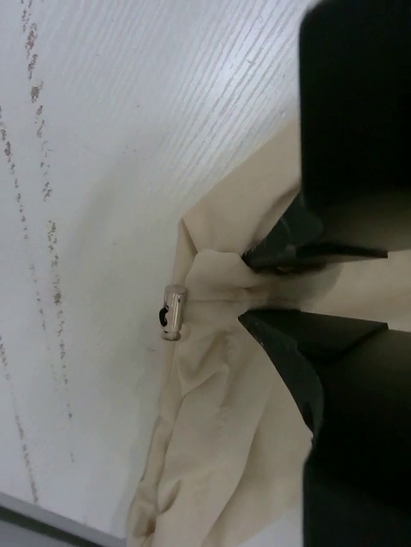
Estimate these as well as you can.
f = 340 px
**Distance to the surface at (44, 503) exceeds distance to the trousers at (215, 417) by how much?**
1.5 in

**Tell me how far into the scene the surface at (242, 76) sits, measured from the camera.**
6.6 in

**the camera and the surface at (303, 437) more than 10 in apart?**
No

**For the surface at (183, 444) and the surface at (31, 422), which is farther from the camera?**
The surface at (31, 422)

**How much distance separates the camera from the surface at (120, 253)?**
6.9 in

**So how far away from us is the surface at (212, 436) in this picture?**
6.2 in

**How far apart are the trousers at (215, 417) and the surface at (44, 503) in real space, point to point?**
5.0 in

